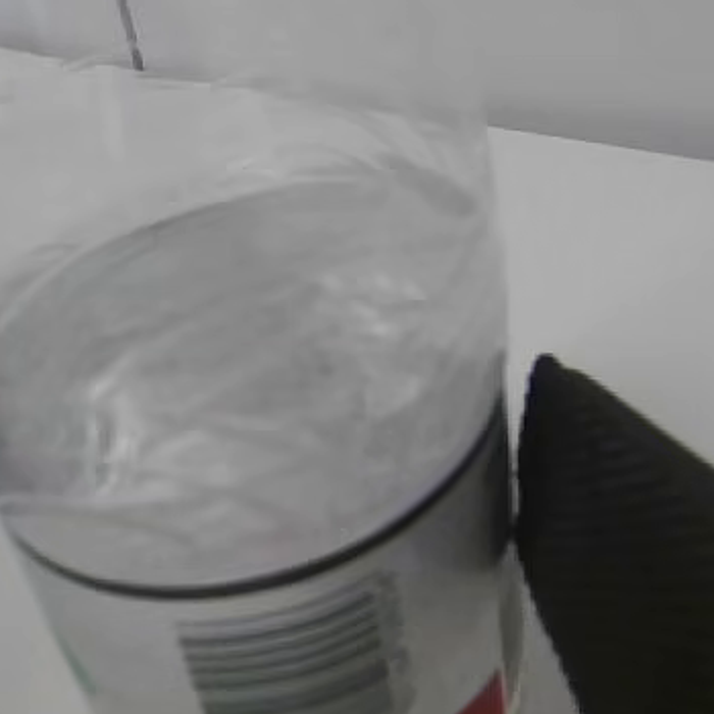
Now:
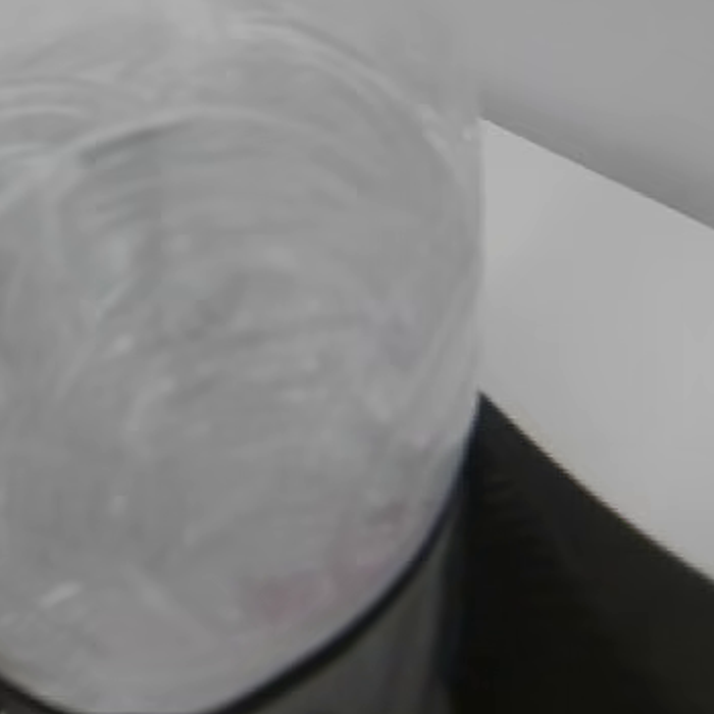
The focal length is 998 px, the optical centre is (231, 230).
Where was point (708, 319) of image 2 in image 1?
out of view
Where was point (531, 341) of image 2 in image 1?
[660, 316]
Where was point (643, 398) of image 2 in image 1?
out of view
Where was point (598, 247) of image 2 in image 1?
[707, 214]
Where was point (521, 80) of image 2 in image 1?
[585, 82]
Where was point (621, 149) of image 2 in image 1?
[705, 120]
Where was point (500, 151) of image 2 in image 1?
[584, 153]
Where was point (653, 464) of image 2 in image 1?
out of view
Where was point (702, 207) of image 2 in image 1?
out of view
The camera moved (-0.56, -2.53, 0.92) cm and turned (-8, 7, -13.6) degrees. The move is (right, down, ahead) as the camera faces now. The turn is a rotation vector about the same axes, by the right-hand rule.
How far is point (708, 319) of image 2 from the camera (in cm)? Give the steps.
Same point in image 1: out of view, so can't triangulate
Depth ≈ 30.9 cm
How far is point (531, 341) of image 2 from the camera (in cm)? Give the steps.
Same point in image 1: (660, 316)
Lens distortion: small
Corrected for the turn = (660, 316) rotated by (8, -7, 13.6) degrees = (506, 256)
Shift in y = 256 − 341 = -85 px
Pixels from centre = 256 − 230 = 26 px
Depth = (focal length × move down − pixels from centre × move ahead) ÷ shift = (998 × (-2.53) − 26 × 0.92) ÷ (-85) = (-2524.94 − 23.92) ÷ (-85) = -2548.86 ÷ (-85) = 30.0 cm
